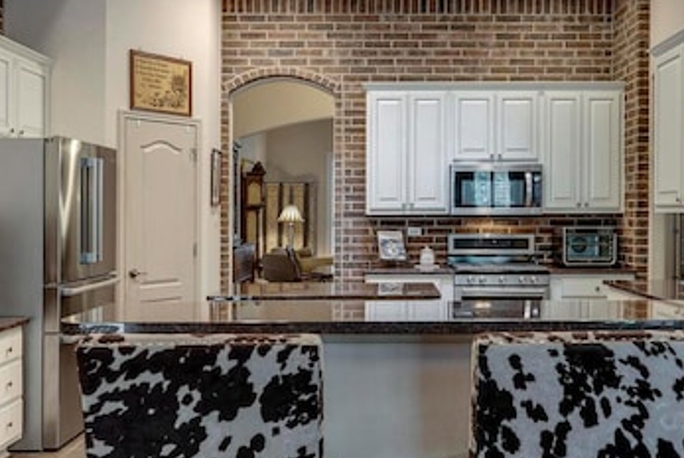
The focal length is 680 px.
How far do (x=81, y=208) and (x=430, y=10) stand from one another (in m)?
3.16

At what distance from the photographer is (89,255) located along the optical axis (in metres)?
4.16

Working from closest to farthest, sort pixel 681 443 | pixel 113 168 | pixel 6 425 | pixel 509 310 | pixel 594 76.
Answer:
pixel 681 443 < pixel 509 310 < pixel 6 425 < pixel 113 168 < pixel 594 76

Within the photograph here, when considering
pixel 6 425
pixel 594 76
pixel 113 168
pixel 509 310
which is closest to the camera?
pixel 509 310

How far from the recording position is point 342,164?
18.5 feet

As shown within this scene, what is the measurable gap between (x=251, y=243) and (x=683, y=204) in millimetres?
7138

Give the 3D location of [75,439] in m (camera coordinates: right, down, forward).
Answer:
(-1.55, 1.23, 4.15)

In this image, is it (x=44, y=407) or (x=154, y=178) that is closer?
(x=44, y=407)

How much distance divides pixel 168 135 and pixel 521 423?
162 inches

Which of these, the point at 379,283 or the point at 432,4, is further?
the point at 432,4

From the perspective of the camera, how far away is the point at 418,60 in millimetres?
5539

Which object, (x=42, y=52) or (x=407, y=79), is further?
(x=407, y=79)

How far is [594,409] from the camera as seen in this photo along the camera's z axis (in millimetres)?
1290

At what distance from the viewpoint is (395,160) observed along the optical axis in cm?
533

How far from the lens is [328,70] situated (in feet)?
18.3

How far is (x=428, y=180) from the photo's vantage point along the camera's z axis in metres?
5.31

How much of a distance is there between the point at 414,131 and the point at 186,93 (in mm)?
1748

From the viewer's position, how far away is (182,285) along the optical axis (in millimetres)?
5059

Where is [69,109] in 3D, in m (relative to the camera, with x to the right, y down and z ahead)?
(-1.79, -0.79, 4.61)

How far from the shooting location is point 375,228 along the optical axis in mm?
5691

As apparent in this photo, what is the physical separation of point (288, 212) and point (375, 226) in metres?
4.99

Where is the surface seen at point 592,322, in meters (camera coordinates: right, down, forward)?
(0.61, 0.23, 1.61)

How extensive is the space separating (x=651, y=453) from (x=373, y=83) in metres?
4.31
